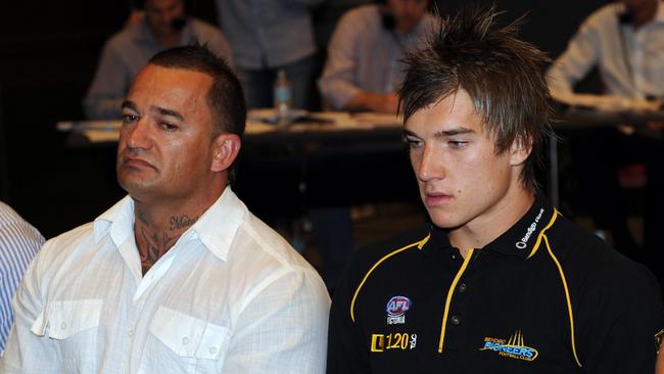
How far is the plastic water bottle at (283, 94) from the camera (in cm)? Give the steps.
Edge pixels: (279, 69), (285, 125)
True span: about 28.1 cm
Apparent span = sqrt((285 - 279)^2 + (125 - 69)^2) = 56 px
Focal length: about 1860 px
Depth = focal length * true span / apparent span = 1860 * 28.1 / 56 = 933.3 cm
